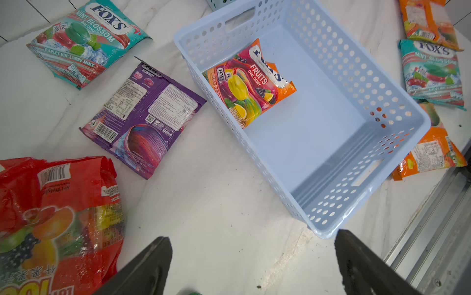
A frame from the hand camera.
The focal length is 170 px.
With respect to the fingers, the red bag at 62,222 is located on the left.
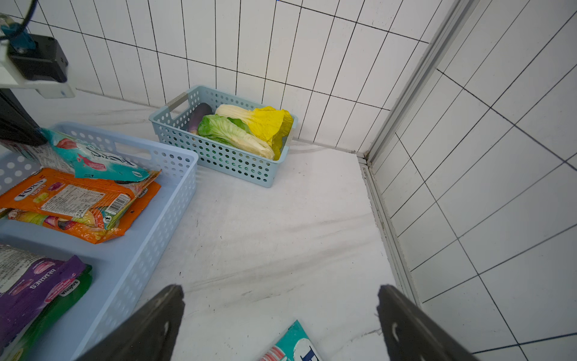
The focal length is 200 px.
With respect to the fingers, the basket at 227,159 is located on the left.
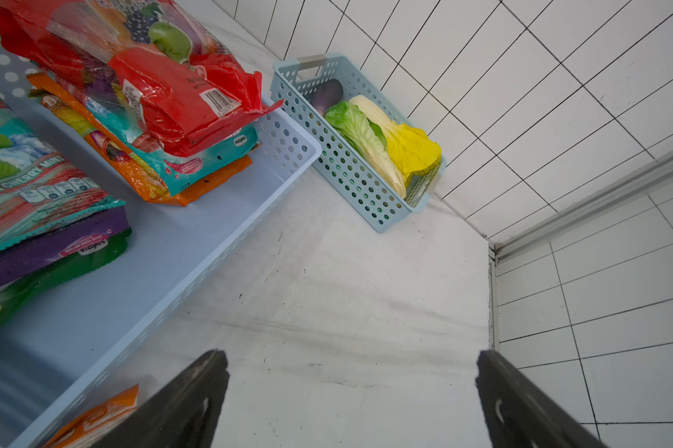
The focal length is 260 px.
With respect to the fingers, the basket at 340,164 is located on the left.
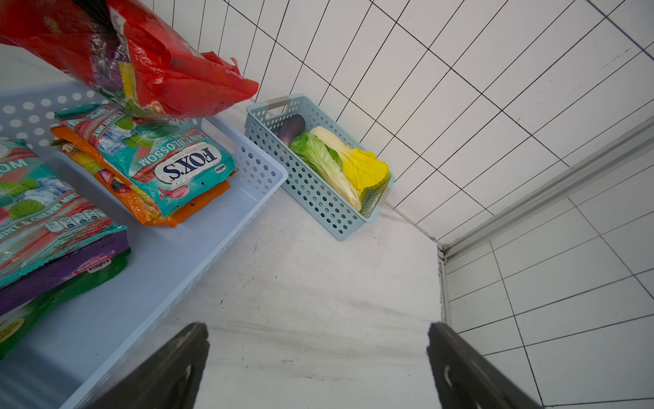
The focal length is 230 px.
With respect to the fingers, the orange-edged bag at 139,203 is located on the left.
